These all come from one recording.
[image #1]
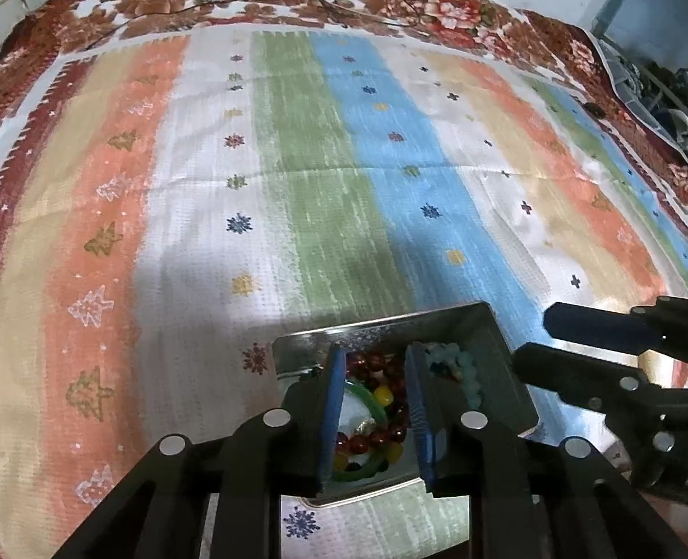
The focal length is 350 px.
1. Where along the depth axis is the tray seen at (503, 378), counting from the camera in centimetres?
19.8
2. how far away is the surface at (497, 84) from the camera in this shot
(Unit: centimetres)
57.8
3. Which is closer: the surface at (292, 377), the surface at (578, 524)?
surface at (578, 524)
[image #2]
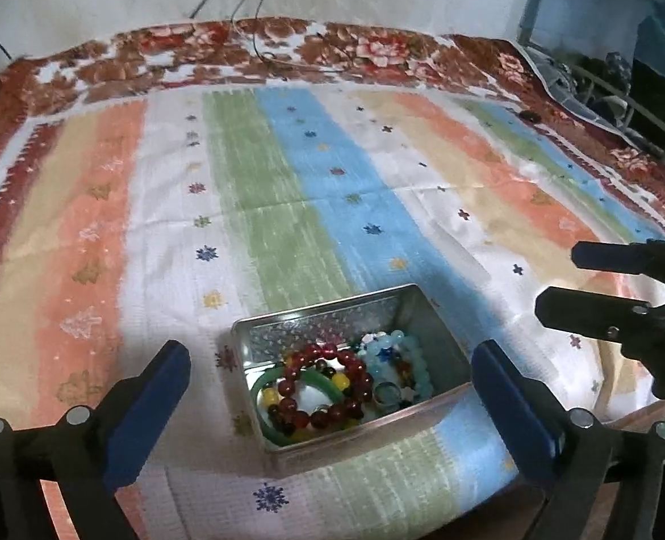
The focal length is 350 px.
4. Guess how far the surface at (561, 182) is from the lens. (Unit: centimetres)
57.7
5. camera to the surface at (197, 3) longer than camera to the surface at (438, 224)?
yes
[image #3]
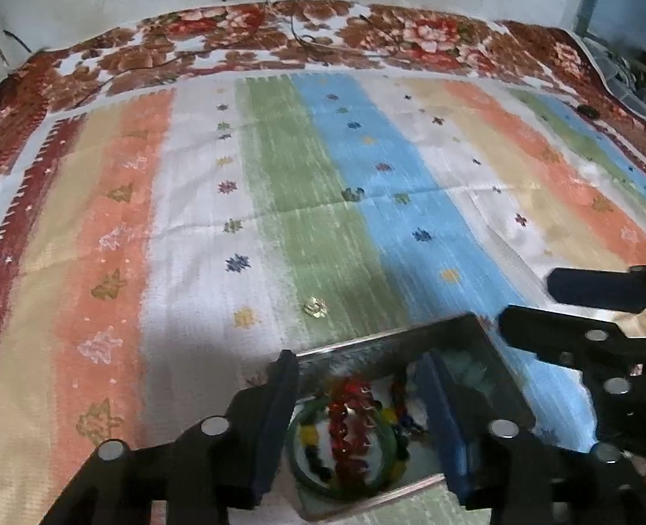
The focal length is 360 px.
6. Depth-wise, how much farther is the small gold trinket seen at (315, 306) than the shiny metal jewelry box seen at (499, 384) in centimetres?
10.3
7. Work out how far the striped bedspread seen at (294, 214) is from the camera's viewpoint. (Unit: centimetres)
37.5
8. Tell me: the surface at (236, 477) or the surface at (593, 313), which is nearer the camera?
surface at (236, 477)
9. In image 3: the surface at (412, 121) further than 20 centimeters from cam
yes
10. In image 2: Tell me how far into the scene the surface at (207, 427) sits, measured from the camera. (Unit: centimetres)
22.3
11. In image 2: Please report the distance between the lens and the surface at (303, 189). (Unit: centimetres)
43.5
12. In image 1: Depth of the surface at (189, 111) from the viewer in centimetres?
35.6
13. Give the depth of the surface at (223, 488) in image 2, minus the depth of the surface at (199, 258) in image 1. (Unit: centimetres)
-6.8
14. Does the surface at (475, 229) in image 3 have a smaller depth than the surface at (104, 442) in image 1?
no
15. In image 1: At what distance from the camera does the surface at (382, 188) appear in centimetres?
34.4
